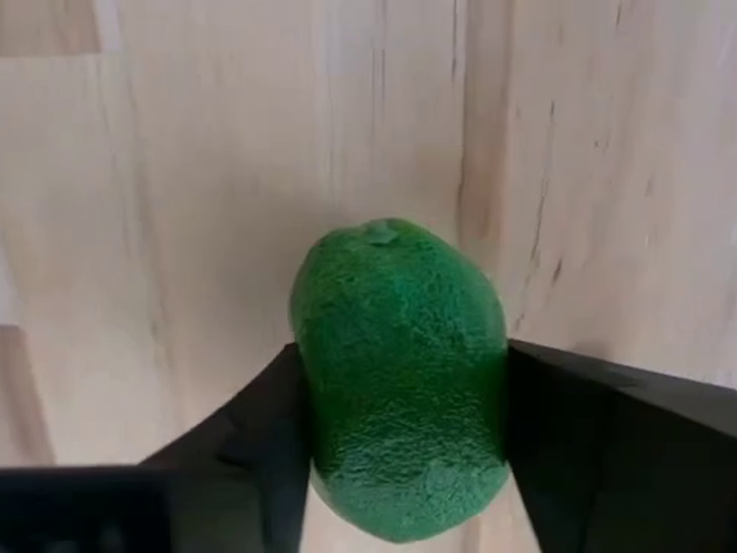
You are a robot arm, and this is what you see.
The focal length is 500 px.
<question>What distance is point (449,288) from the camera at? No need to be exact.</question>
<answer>It's about 4 inches away.</answer>
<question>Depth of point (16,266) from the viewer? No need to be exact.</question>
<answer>Its depth is about 5 inches.</answer>
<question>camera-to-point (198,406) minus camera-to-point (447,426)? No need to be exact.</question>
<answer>By about 2 inches.</answer>
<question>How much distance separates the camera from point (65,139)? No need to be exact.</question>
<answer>5 inches or so.</answer>
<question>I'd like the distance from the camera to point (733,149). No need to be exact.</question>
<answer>It's roughly 4 inches from the lens.</answer>
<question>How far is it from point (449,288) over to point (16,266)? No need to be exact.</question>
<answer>That's roughly 5 inches.</answer>
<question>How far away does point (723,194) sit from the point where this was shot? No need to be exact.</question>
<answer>That's 5 inches.</answer>
